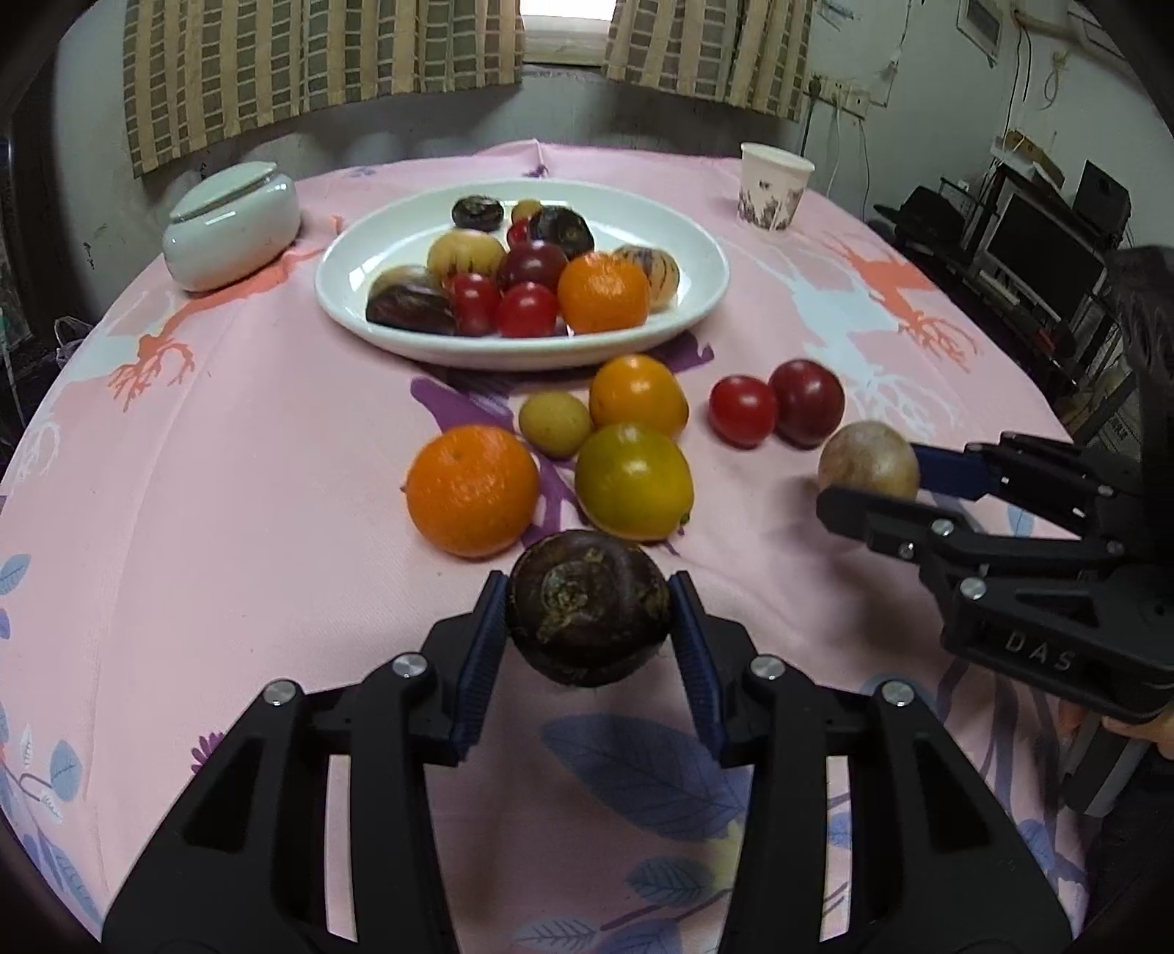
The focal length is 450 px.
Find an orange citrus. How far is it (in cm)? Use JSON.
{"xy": [470, 488], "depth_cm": 13.5}
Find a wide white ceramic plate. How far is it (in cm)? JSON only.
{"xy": [397, 233], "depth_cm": 28.0}
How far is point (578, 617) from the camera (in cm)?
9.8
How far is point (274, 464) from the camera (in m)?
0.164
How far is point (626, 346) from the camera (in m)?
0.191
